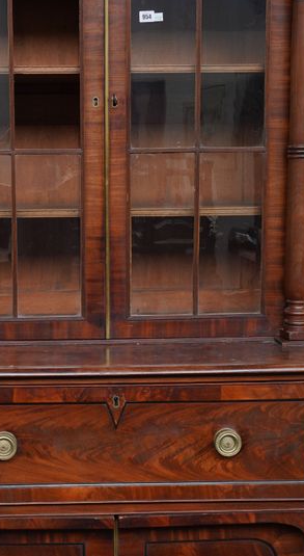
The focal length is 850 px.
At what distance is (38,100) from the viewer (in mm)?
1917

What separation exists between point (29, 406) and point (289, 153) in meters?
0.78

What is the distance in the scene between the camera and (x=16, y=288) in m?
1.92

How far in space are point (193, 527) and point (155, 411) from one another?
0.90ft

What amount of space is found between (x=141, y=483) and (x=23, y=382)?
32 centimetres

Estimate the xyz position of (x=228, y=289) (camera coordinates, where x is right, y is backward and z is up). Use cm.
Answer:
(17, -196, -3)

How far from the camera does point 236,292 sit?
196cm

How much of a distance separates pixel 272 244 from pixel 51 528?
0.79 meters

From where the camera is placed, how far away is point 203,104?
1930 millimetres

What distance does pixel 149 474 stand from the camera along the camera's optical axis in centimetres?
176

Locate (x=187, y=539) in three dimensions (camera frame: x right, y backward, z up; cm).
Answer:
(7, -181, -56)

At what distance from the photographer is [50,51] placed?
1907 millimetres

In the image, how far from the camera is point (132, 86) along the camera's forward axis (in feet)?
6.21

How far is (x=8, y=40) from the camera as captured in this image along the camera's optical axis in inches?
73.7

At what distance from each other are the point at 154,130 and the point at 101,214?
22cm

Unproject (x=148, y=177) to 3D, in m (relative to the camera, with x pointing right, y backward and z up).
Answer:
(-0.01, -1.92, 0.22)

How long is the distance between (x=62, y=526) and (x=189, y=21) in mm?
1123

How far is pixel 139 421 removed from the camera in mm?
1747
